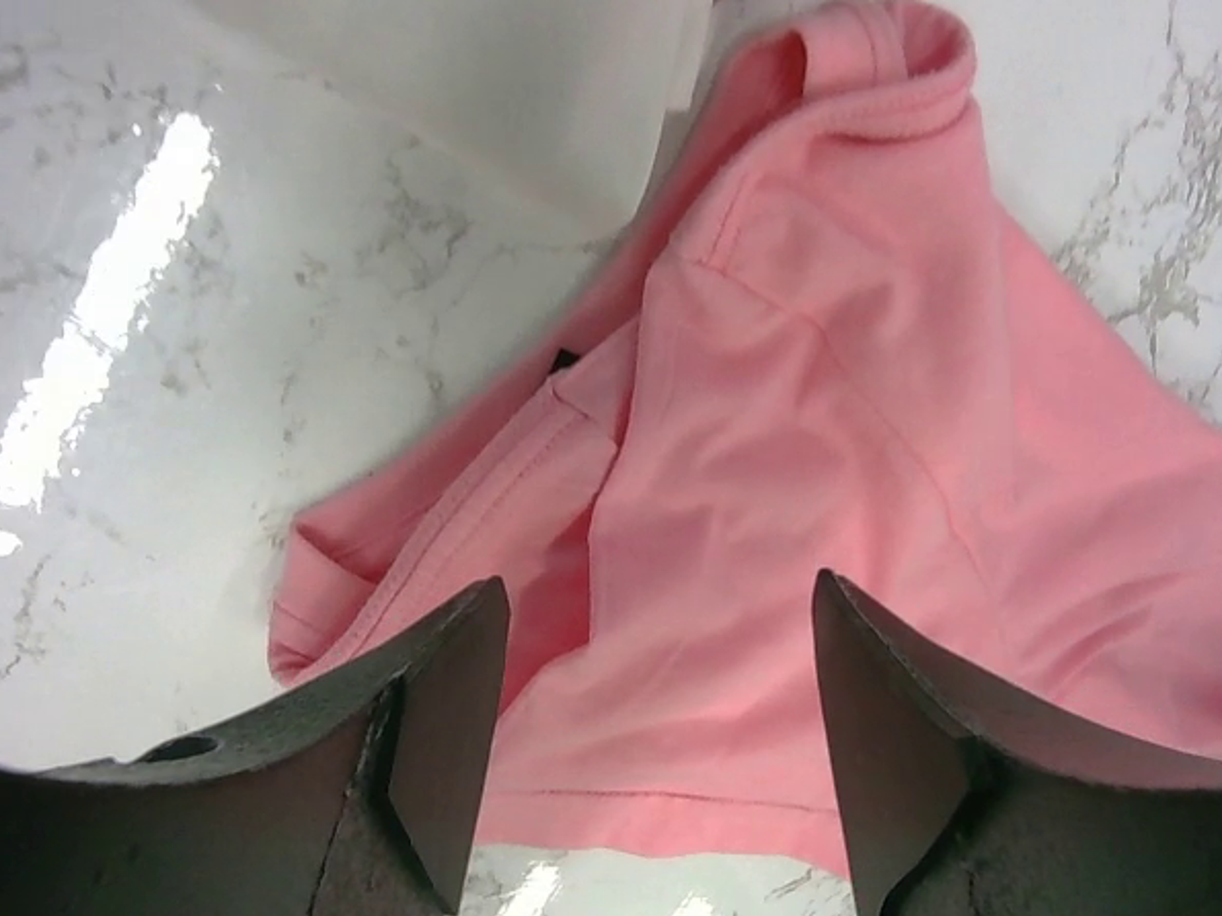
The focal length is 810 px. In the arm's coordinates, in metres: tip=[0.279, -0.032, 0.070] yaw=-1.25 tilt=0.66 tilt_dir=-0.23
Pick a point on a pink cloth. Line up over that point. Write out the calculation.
Pink cloth: pixel (843, 374)
Where the gripper would land: (585, 517)
Offset right in the picture ≈ 0.065 m
Offset up in the picture ≈ 0.030 m
Picture right, in the arm's axes = (cos(yaw), sin(yaw)) = (cos(-1.25), sin(-1.25)) = (0.315, -0.949)
Picture up, in the arm's axes = (-sin(yaw), cos(yaw)) = (0.949, 0.315)
Move = offset right × picture right + offset up × picture up = 0.065 × (0.315, -0.949) + 0.030 × (0.949, 0.315) = (0.049, -0.052) m
Goal = tip + move = (0.279, -0.032) + (0.049, -0.052) = (0.328, -0.084) m
Distance to move = √(0.049² + (-0.052)²) = 0.071 m
Lined up before moving (within 0.02 m)? 0.071 ≥ 0.02, so no
